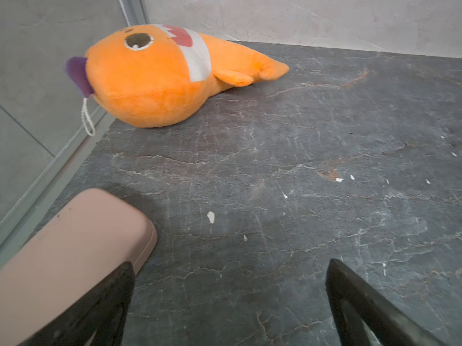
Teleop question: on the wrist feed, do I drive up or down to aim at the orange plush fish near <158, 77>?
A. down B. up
B.
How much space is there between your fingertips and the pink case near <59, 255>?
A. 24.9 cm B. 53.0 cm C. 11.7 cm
C.
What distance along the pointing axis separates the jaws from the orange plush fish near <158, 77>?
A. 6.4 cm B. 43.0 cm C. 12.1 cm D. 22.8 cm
C.
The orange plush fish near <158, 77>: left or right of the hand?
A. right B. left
B.
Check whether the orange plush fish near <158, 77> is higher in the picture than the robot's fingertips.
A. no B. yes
B.
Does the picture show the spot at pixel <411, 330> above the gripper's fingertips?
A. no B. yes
A.
